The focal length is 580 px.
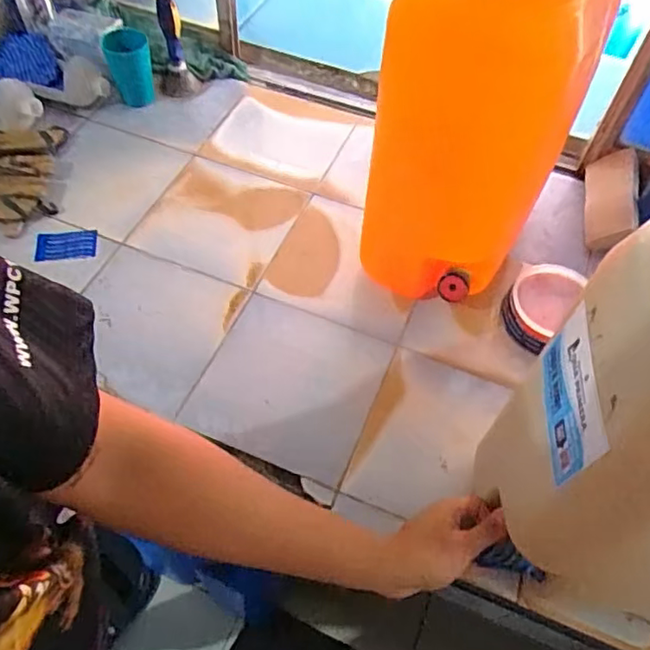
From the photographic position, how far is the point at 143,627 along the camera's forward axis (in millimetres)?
1472

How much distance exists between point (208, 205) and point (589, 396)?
0.68 m

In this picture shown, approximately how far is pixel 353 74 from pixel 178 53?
1.046 ft

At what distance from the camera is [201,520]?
0.42 m

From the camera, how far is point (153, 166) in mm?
946

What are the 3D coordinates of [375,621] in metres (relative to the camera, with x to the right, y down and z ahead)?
(0.130, 0.763, 1.499)

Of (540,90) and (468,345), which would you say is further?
(468,345)

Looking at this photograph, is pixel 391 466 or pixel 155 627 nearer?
pixel 391 466

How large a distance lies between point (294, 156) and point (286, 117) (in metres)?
0.12

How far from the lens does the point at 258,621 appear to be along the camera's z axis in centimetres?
151.7

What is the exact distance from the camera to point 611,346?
343 mm

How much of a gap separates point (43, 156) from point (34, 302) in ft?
2.17

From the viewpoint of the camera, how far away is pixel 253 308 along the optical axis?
774 millimetres

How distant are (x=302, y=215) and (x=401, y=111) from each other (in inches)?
10.64

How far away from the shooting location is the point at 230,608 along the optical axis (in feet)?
4.97

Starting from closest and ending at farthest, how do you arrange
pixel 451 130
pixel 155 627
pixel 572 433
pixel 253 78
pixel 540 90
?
pixel 572 433 → pixel 540 90 → pixel 451 130 → pixel 253 78 → pixel 155 627

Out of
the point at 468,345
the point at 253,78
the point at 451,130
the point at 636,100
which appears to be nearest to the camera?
the point at 451,130

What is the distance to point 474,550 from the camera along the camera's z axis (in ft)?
1.69

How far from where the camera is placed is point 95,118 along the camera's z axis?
0.99 m

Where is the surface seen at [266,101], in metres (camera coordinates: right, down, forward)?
(-0.107, -0.412, 1.071)

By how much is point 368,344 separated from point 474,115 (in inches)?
11.74

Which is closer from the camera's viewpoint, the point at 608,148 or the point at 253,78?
the point at 608,148

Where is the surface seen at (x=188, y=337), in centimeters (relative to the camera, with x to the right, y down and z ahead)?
(-17.5, 1.6, 74.9)
